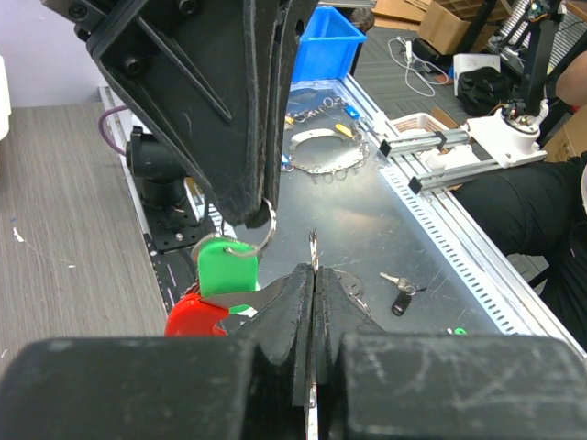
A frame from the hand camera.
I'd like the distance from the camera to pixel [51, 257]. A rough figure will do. 55 centimetres
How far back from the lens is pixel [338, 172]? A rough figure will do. 77 centimetres
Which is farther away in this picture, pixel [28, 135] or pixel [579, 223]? pixel [579, 223]
